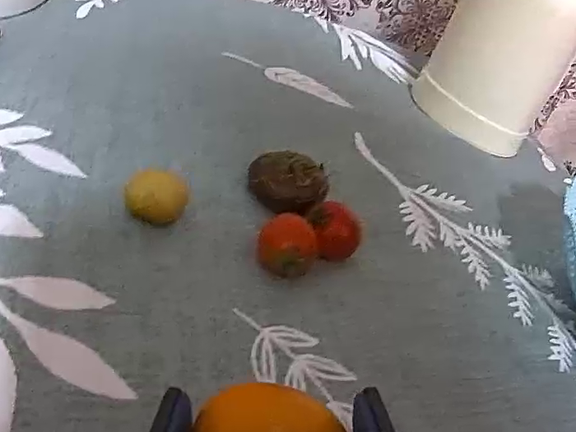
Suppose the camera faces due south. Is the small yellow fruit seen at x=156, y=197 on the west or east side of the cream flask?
east
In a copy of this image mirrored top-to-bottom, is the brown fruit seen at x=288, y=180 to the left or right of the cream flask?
left
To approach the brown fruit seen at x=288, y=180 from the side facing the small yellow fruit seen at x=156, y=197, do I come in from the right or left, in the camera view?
left
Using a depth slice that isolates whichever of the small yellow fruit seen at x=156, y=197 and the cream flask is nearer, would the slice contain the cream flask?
no
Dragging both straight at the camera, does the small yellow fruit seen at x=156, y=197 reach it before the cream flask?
yes
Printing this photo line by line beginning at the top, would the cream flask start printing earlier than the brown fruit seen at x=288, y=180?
yes
